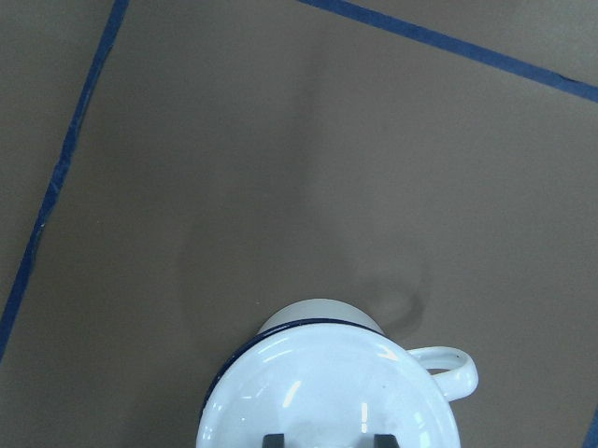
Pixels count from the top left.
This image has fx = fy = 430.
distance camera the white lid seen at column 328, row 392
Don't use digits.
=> eighteen centimetres
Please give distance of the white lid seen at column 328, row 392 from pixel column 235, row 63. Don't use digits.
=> twenty-two centimetres
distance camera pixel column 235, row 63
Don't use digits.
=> thirty centimetres
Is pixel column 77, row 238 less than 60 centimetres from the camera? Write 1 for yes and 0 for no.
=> 1
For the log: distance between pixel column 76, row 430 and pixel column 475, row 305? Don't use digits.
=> twenty-eight centimetres
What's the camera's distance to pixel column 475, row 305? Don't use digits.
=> twenty-nine centimetres
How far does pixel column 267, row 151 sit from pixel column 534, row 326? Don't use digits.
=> twenty-one centimetres
